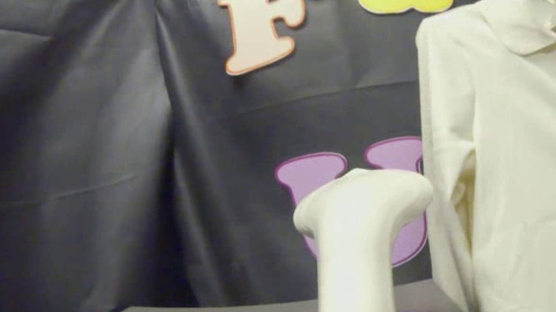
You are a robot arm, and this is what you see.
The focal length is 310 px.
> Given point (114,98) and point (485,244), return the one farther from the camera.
Point (114,98)
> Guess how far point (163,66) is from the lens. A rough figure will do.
29in
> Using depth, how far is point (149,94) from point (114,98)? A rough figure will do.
4in
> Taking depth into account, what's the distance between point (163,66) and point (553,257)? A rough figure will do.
34in
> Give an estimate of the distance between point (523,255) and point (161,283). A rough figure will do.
24in
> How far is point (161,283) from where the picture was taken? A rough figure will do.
22in
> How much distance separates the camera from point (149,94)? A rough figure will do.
27in
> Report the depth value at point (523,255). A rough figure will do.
8in
